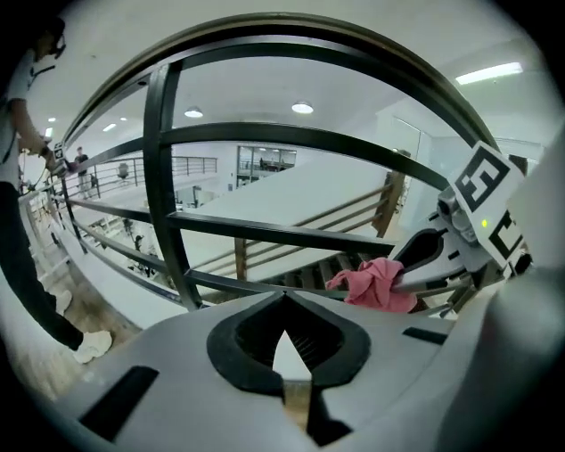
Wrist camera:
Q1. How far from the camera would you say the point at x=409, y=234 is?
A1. 15.6 cm

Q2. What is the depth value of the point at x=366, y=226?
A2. 182.1 cm

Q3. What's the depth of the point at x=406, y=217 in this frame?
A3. 283.7 cm

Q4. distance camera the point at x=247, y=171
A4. 797.1 cm

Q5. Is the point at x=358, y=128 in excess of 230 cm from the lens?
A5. yes

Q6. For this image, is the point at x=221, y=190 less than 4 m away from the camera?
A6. no

